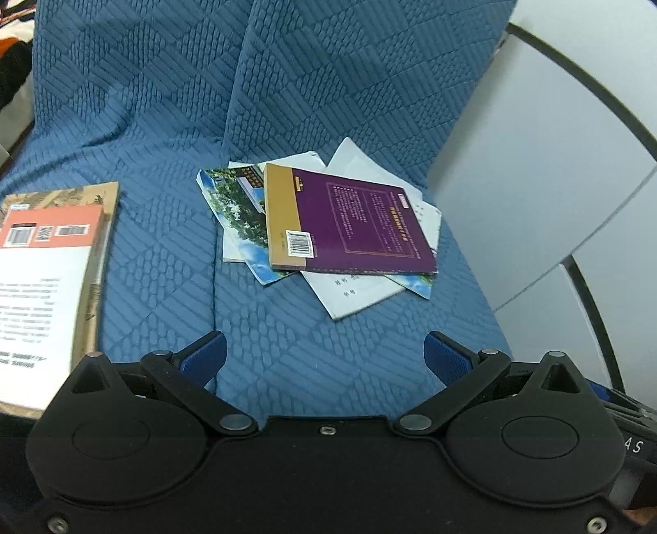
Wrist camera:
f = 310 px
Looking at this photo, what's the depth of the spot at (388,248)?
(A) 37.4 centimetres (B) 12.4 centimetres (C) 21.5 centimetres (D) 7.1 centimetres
A

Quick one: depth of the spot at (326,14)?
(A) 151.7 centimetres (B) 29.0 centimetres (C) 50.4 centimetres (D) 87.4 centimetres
B

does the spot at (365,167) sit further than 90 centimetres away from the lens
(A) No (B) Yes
A

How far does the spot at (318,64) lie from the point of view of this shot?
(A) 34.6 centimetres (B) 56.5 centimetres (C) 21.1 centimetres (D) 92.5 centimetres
A

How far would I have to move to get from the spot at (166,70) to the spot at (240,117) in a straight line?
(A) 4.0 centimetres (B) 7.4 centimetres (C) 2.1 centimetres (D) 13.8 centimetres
D

